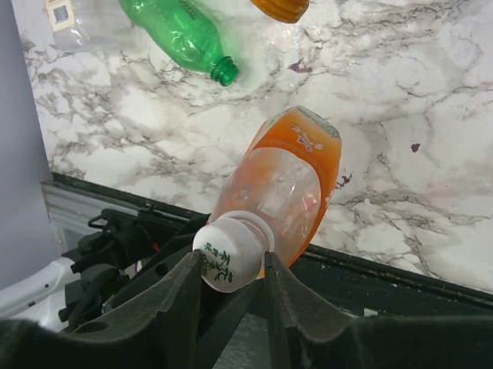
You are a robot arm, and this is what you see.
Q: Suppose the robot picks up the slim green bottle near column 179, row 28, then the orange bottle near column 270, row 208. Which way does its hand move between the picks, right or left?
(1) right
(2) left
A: (1)
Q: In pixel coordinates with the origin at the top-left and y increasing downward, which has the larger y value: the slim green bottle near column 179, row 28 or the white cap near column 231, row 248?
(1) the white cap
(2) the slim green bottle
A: (1)
